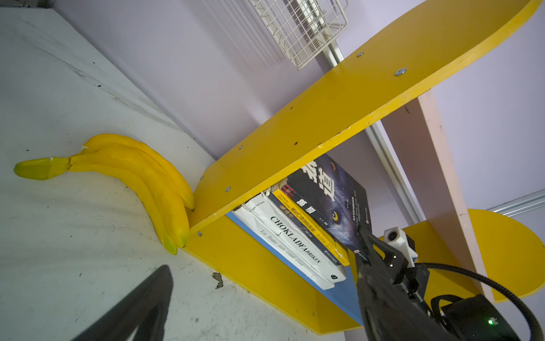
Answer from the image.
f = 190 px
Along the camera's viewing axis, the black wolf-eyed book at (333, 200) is 12.2 in out.
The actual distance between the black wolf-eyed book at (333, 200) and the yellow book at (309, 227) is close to 2.3 in.
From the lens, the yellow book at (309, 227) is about 11.3 in away.
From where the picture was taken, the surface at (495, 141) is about 20.3 in away.
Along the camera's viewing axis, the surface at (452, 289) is 16.9 in out.
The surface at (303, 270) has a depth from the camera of 14.2 in.
